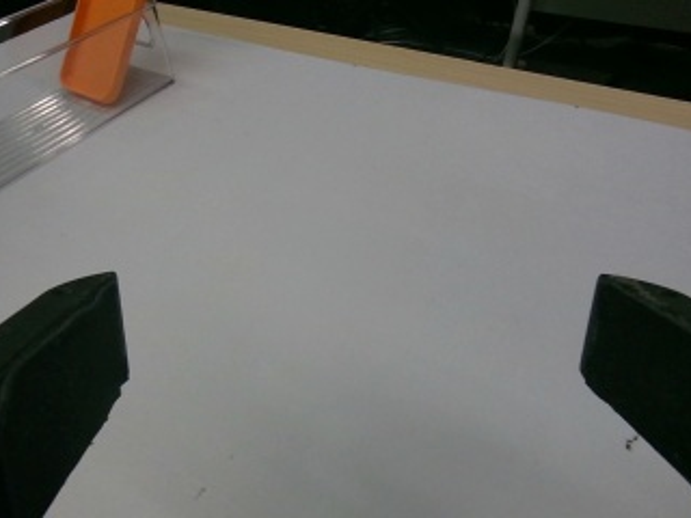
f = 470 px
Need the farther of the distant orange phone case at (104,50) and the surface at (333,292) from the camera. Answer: distant orange phone case at (104,50)
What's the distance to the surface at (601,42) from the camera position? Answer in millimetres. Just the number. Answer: 1881
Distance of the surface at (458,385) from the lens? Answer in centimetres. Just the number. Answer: 23
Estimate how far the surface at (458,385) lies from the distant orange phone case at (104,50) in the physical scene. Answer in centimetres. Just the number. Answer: 39
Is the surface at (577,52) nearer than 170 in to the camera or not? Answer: yes
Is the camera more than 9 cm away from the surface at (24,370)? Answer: no
